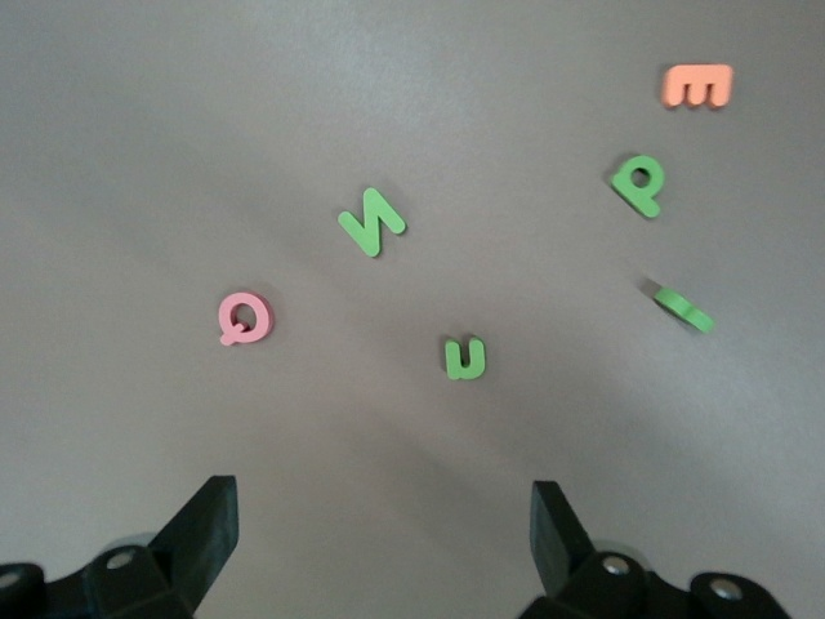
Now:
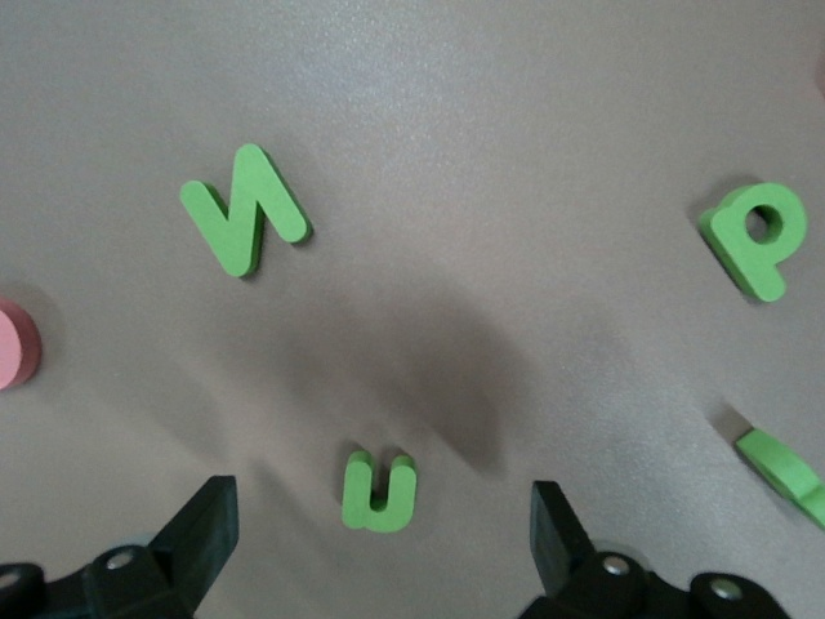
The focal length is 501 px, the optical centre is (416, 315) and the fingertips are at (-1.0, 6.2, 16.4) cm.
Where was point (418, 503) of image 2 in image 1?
[487, 359]
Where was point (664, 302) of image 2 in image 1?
[600, 227]
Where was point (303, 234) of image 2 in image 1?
[403, 228]
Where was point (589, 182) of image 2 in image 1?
[547, 172]
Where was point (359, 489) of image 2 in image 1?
[454, 357]
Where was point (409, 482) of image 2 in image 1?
[480, 349]
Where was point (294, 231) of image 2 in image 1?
[399, 228]
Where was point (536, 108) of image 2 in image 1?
[511, 138]
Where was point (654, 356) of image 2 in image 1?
[600, 258]
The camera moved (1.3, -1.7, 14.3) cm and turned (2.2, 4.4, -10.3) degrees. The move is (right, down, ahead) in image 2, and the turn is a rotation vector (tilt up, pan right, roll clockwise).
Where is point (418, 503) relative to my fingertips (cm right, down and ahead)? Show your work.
Same point in image 1: (487, 359)
Lens distortion: small
With the camera's turn undone = (487, 359) rotated by (-2.2, -4.4, 10.3) degrees = (438, 387)
Disparity in y = 387 − 503 = -116 px
Pixels from centre = 387 − 315 = 72 px
Depth = (focal length × move down − pixels from centre × move ahead) / disparity = (501 × (-1.7) − 72 × 14.3) / (-116) = (-851.7 − 1029.6) / (-116) = -1881.3 / (-116) = 16.2 cm
Right of the camera = (x − centre x) × depth / focal length = (418 − 416) × 16.2 / 501 = 0.1 cm
Down from the camera = (y − centre y) × depth / focal length = (503 − 315) × 16.2 / 501 = 6.1 cm
From the fingertips = (right, down, depth) − fingertips = (0.1, 6.1, 16.2) − (-1.0, 6.2, 16.4) = (1.1, -0.1, -0.2) cm
Between the fingers? yes
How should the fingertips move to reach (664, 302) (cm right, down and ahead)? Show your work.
Same point in image 1: (600, 227)
Lens distortion: small
With the camera's turn undone = (600, 227) rotated by (-2.2, -4.4, 10.3) degrees = (567, 278)
Disparity in x = 567 − 664 = -97 px
Pixels from centre = 567 − 416 = 151 px
Depth = (focal length × move right − pixels from centre × move ahead) / disparity = (501 × 1.3 − 151 × 14.3) / (-97) = (651.3 − 2159.3) / (-97) = -1508 / (-97) = 15.5 cm
Right of the camera = (x − centre x) × depth / focal length = (664 − 416) × 15.5 / 501 = 7.7 cm
Down from the camera = (y − centre y) × depth / focal length = (302 − 315) × 15.5 / 501 = -0.4 cm
From the fingertips = (right, down, depth) − fingertips = (7.7, -0.4, 15.5) − (-1.0, 6.2, 16.4) = (8.7, -6.6, -0.9) cm
Between the fingers? no
